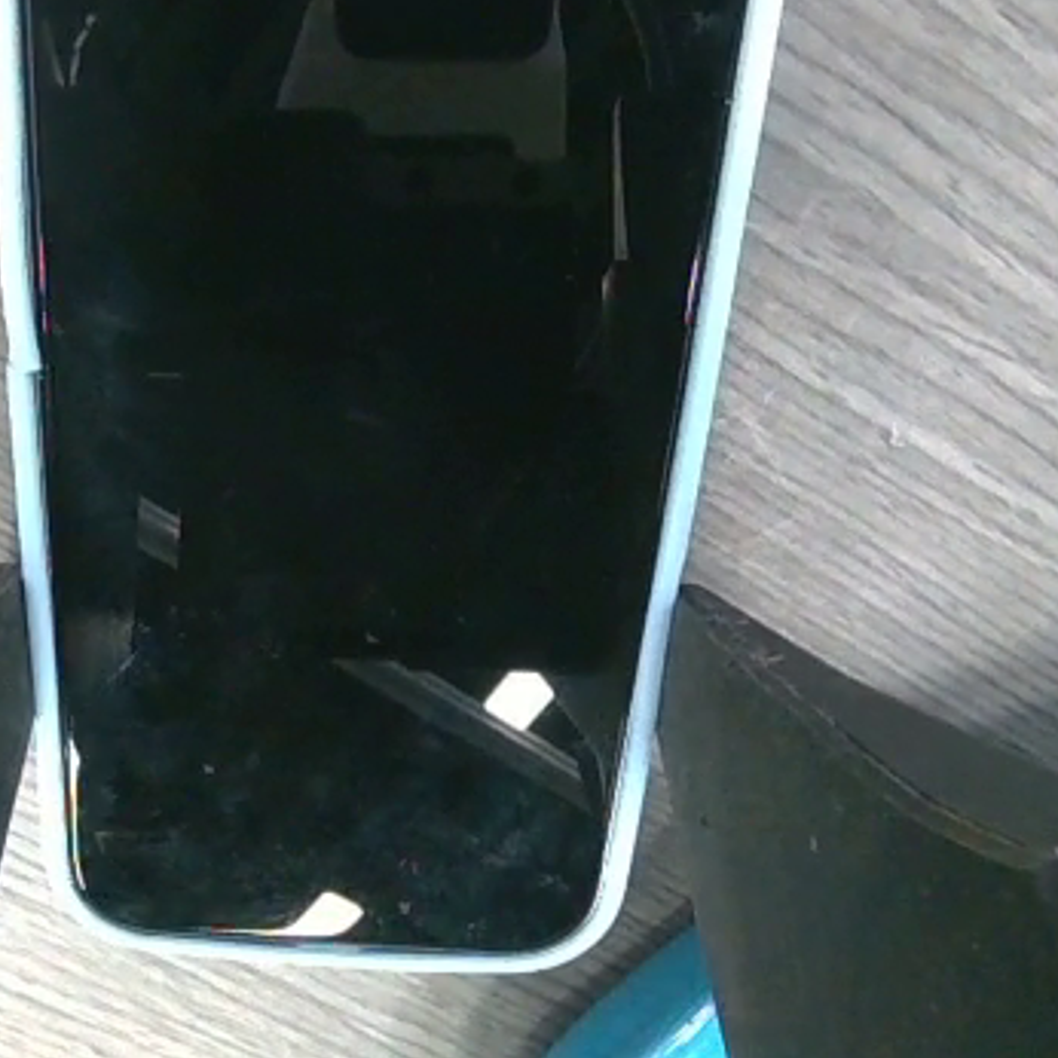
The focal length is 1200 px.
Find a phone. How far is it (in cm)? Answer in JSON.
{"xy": [389, 22], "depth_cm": 11.4}
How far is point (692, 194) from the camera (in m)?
0.121
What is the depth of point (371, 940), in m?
0.158
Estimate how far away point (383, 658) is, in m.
0.142
